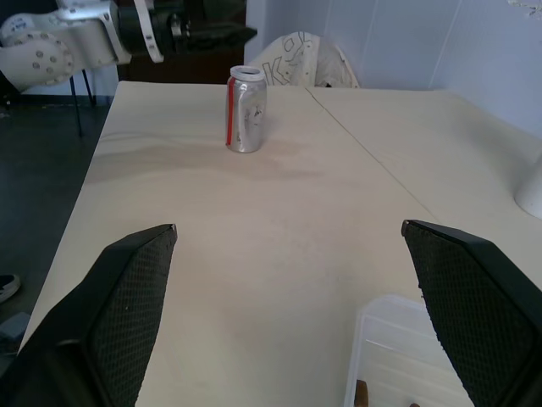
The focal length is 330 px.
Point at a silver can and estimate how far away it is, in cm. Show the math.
Pixel: (246, 110)
Edge pixels: (245, 153), (247, 66)
Size in the image = sqrt((247 - 245)^2 + (153 - 66)^2) = 87 px
Physical size: about 11.3 cm
Distance from the camera = focal length * physical size / size in the image = 330 * 11.3 / 87 = 42.9 cm
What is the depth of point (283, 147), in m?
0.498
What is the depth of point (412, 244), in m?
0.097
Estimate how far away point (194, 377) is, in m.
0.212
